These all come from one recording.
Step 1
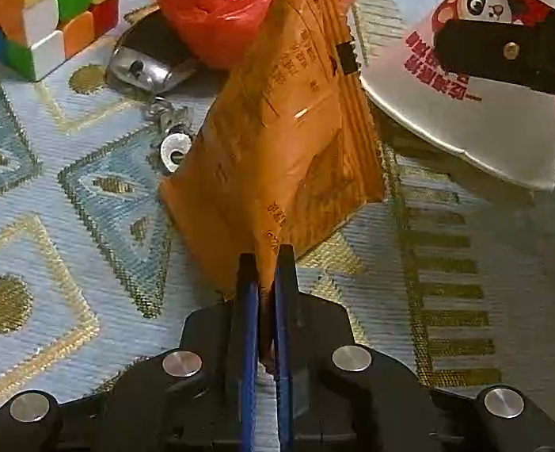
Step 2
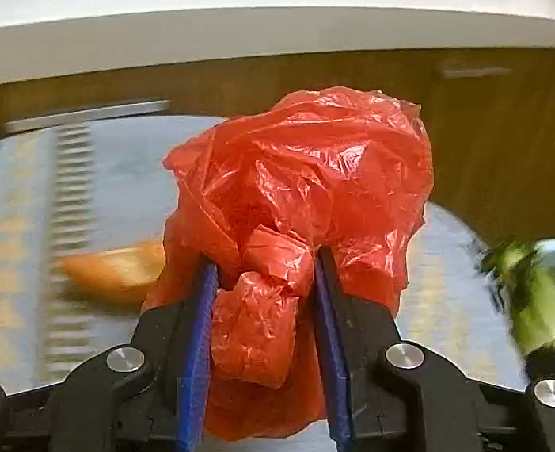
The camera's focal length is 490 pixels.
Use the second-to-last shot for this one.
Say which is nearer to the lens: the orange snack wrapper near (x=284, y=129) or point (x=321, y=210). the orange snack wrapper near (x=284, y=129)
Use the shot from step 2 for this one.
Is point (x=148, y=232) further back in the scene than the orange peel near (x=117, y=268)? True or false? true
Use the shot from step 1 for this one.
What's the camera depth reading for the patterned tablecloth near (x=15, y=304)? 128 millimeters
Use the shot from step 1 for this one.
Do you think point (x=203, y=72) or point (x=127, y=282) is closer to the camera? point (x=127, y=282)
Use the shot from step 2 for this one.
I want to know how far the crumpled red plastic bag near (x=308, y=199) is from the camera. 123 millimeters
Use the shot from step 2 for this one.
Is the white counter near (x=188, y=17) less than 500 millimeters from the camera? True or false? true
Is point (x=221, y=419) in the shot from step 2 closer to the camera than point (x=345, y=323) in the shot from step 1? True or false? false
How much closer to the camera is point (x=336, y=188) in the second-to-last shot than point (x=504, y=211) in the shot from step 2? 776 millimeters
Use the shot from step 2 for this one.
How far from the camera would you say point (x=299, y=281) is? 112 millimeters
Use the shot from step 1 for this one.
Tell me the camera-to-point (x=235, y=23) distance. 164 millimeters
